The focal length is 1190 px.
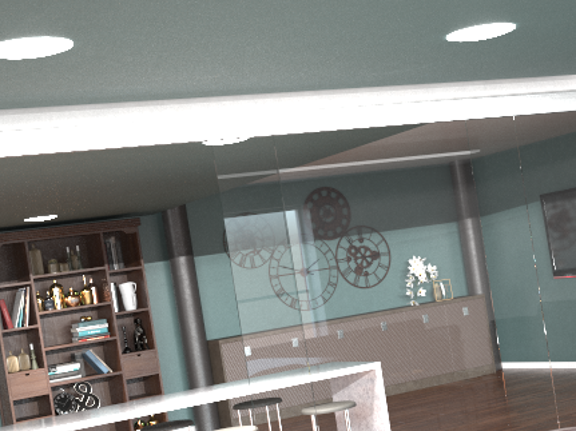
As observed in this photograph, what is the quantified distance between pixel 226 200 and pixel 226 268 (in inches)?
250

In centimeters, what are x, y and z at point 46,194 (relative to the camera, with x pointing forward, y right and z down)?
(769, -152, -13)

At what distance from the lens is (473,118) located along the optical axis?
5.46m

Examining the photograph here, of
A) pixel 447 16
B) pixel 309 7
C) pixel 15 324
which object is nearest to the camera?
pixel 309 7

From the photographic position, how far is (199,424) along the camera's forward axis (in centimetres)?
1071

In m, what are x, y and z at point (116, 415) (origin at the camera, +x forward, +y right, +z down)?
(6.32, -0.90, 1.06)

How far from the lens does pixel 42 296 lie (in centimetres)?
1012

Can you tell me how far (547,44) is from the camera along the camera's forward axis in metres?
4.65

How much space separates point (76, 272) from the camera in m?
10.1

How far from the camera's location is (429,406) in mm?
5206

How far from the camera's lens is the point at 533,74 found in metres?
5.41

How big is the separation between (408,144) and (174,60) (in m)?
1.64

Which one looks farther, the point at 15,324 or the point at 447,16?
the point at 15,324

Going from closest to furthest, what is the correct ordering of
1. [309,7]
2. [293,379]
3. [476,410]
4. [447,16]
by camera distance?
[309,7] < [447,16] < [293,379] < [476,410]

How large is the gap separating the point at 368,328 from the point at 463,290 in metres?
0.53

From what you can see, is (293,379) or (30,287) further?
(30,287)

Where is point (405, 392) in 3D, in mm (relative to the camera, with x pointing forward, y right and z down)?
(5158, 517, 782)

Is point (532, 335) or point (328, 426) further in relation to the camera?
point (532, 335)

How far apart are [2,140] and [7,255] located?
5.96 m

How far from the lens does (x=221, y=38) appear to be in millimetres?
3698

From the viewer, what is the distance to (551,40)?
457 cm

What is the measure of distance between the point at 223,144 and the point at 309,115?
0.41 meters

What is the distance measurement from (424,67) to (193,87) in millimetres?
949
